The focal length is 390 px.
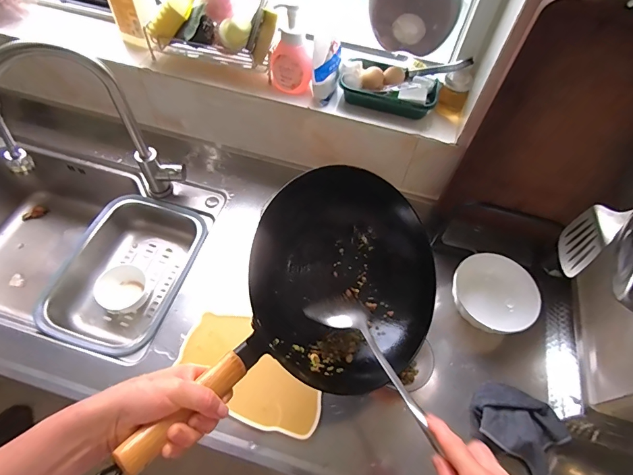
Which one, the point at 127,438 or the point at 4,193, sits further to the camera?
the point at 4,193

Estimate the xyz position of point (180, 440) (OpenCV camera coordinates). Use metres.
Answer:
(-0.132, 0.197, 0.378)

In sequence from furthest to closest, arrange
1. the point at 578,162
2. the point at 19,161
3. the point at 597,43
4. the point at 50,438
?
the point at 19,161 > the point at 578,162 > the point at 597,43 > the point at 50,438

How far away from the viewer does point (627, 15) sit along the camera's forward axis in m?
0.44

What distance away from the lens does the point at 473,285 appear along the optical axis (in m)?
0.81

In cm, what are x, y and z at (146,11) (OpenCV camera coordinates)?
(-34.3, -45.4, 78.3)

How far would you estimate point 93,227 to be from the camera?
856 mm

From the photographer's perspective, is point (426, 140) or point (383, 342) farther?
point (426, 140)

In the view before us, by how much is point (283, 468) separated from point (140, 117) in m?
0.84

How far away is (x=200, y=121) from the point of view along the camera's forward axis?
40.91 inches

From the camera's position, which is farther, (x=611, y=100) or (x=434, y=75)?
(x=434, y=75)

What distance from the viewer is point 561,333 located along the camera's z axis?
0.76m

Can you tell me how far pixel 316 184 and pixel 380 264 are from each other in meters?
0.20

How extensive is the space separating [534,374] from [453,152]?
0.46m

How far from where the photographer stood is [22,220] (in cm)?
105.9

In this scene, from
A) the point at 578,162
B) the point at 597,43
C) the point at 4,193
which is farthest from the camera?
the point at 4,193

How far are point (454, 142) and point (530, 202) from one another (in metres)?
0.18

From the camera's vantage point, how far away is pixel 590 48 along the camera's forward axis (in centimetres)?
48.0

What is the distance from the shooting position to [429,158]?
0.78 m

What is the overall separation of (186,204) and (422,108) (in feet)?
1.85

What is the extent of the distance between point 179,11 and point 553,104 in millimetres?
649

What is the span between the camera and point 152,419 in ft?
1.23

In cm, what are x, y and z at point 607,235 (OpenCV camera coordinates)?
(36.6, -0.3, 49.1)
